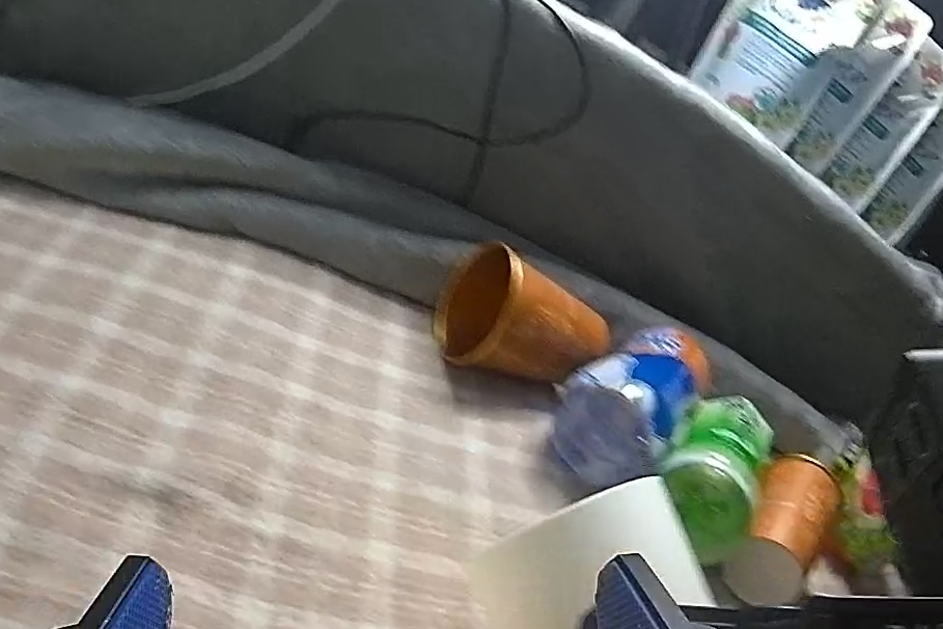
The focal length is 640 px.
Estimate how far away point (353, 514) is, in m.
0.26
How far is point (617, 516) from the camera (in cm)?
18.0
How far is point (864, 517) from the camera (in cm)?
36.5
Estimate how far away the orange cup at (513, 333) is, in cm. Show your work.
Physical size ≈ 6.0 cm
Opposite edges: (488, 368), (552, 282)
Size in the image = sqrt((552 - 488)^2 + (368 - 282)^2) = 107 px
Depth = focal length * physical size / size in the image = 640 * 6.0 / 107 = 35.9 cm
